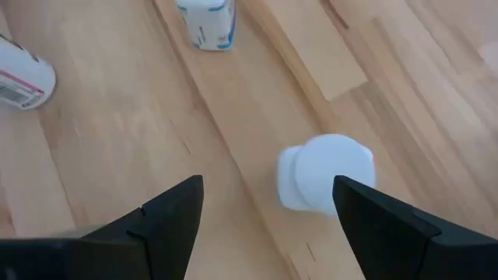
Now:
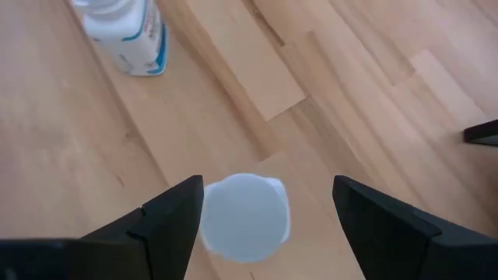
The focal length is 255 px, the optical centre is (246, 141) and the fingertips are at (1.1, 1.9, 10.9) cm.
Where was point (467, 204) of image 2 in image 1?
out of view
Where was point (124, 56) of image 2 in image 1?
[202, 28]
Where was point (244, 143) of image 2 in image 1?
[305, 119]
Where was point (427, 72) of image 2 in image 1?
[496, 63]
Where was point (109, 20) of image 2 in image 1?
out of view
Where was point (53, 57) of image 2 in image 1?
[127, 29]
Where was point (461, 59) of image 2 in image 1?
out of view
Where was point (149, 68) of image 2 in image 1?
[220, 42]
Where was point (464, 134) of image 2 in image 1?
out of view
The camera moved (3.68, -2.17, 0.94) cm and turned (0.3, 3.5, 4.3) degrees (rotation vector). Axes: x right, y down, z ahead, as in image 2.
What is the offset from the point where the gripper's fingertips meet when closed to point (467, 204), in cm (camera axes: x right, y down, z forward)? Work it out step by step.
Match in image 1: out of view, so can't triangulate
Depth ≈ 19.6 cm
Right of the camera ≈ 17.2 cm
Down from the camera ≈ 4.9 cm
From the fingertips = (right, down, depth) − fingertips = (17.2, 4.9, 19.6) − (1.1, 1.9, 10.9) = (16.1, 3.0, 8.7) cm
Between the fingers? no
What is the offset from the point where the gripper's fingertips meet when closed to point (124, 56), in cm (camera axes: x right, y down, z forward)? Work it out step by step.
Match in image 1: (202, 28)
Lens distortion: small
Corrected for the turn = (202, 28) rotated by (-0.3, -3.5, -4.3) degrees = (177, 32)
Shift in x = 177 − 124 = 53 px
Pixels from centre = 177 − 246 = -69 px
Depth = (focal length × move right − pixels from centre × move ahead) / shift = (255 × 3.68 − (-69) × 0.94) / 53 = (938.4 − (-64.86)) / 53 = 1003.26 / 53 = 18.9 cm
Right of the camera = (x − centre x) × depth / focal length = (124 − 246) × 18.9 / 255 = -9.0 cm
Down from the camera = (y − centre y) × depth / focal length = (56 − 141) × 18.9 / 255 = -6.3 cm
From the fingertips = (right, down, depth) − fingertips = (-9.0, -6.3, 18.9) − (1.1, 1.9, 10.9) = (-10.1, -8.2, 8.0) cm
Between the fingers? no
